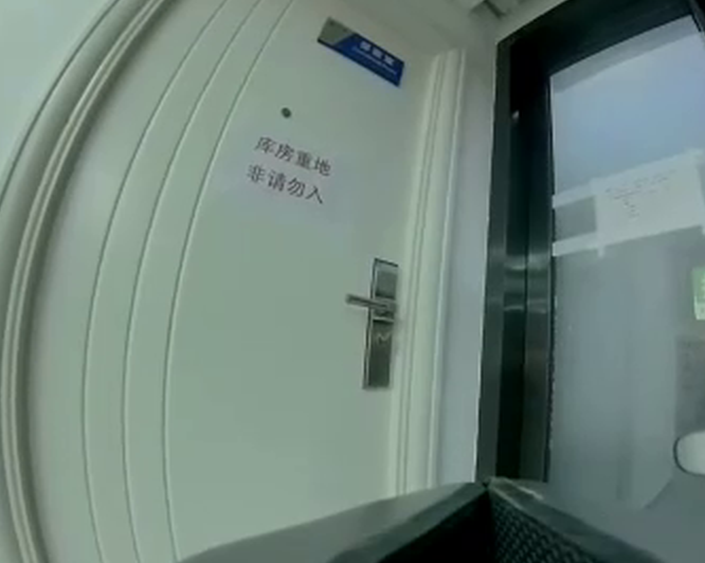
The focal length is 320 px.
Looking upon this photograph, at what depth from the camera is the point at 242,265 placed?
2.386 ft

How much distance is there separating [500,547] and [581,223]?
1.031 metres

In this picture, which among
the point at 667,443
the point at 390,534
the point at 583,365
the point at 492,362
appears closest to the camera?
the point at 390,534

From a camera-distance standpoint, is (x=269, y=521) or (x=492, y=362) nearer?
(x=269, y=521)

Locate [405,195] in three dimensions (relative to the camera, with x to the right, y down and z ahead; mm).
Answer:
(143, -252, 934)

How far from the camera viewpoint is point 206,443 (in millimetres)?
628

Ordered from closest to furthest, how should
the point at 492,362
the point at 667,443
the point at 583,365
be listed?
the point at 667,443
the point at 583,365
the point at 492,362

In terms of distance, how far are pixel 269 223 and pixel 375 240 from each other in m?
0.269

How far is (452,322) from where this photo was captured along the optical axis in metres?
0.889

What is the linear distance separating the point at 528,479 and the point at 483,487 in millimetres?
1009

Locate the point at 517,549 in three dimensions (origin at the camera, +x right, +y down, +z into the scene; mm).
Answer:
(41, 77, 64)

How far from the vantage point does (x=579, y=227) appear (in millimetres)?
825

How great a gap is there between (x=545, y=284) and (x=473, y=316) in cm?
26.4

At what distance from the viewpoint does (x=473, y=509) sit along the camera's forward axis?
0.258 feet

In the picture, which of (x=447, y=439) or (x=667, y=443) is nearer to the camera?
(x=667, y=443)

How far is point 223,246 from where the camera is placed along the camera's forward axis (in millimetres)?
718

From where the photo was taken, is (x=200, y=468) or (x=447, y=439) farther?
(x=447, y=439)

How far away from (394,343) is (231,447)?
452mm

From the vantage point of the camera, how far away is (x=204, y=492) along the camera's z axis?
0.600 metres

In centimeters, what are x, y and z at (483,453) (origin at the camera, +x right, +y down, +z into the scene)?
(36.7, 52.7, 82.4)

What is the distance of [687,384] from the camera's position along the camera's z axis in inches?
17.03

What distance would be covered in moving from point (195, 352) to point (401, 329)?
0.481 metres

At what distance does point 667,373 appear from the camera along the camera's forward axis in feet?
1.587
